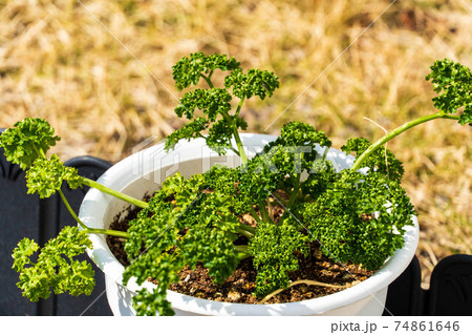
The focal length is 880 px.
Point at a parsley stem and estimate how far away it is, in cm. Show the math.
Pixel: (397, 133)
Endpoints: (350, 167), (457, 116)
Size in pixels = sqrt((457 - 350)^2 + (167 - 116)^2) = 119 px
True size: about 8.3 cm
Distance from the camera = focal length * true size / size in pixels = 880 * 8.3 / 119 = 61.4 cm
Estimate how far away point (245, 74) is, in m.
0.621
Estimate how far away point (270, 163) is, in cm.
58.2
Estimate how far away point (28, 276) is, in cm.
56.4
